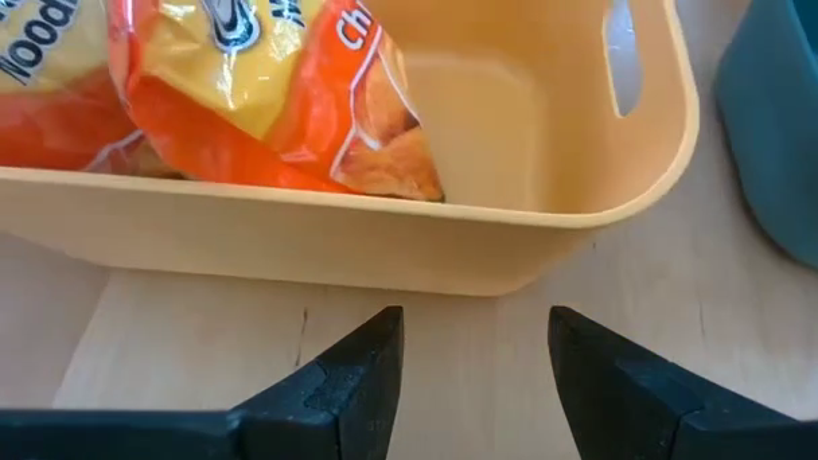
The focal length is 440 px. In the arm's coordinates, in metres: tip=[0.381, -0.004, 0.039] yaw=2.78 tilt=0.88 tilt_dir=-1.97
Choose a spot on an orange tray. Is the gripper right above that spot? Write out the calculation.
Orange tray: at (405, 242)
Where the gripper would land: (459, 368)
Offset right in the picture ≈ -0.017 m
Offset up in the picture ≈ 0.011 m
Picture right, in the arm's axes = (cos(yaw), sin(yaw)) = (cos(2.78), sin(2.78)) = (-0.935, 0.354)
Picture up, in the arm's axes = (-sin(yaw), cos(yaw)) = (-0.354, -0.935)
Move = offset right × picture right + offset up × picture up = -0.017 × (-0.935, 0.354) + 0.011 × (-0.354, -0.935) = (0.012, -0.016) m
New position = tip + move = (0.381, -0.004) + (0.012, -0.016) = (0.393, -0.020) m
Length of the move = √(0.012² + (-0.016)²) = 0.02000 m
Lined up (within 0.02 m)? 0.02000 ≥ 0.02, so no
